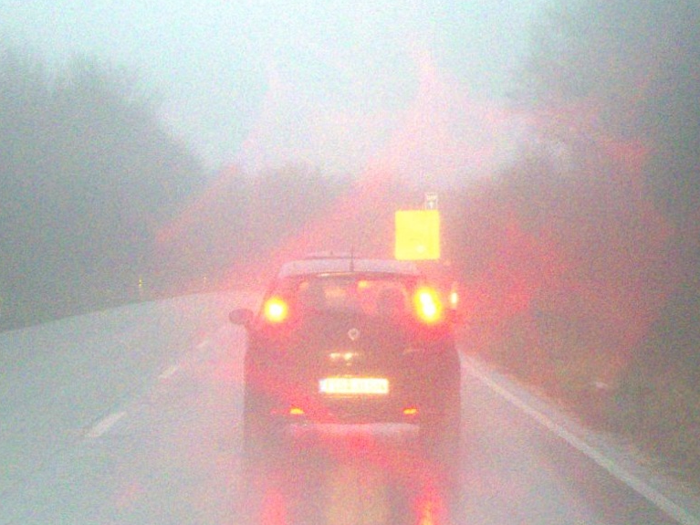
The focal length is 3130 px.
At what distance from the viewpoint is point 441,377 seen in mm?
22870

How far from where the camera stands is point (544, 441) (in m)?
22.7

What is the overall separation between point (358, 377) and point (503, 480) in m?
1.30

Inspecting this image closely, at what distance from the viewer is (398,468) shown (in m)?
22.9

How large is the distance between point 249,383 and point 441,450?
58.4 inches

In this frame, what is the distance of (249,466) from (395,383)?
1.23 metres

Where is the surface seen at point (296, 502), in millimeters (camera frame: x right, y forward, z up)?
(-395, 22760, -1733)

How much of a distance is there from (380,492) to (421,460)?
380mm

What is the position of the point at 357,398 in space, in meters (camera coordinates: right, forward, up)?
(0.06, 22.86, -0.98)

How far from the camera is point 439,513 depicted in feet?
75.2

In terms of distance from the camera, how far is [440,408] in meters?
22.9

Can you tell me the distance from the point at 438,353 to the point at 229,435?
1.65 m

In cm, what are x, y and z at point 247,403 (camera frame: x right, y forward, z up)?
(-76, 2314, -104)

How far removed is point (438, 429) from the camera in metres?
22.9

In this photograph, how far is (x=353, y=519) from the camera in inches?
898

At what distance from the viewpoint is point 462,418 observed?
2292 centimetres

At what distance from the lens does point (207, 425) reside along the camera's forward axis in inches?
901

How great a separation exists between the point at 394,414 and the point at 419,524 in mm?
828
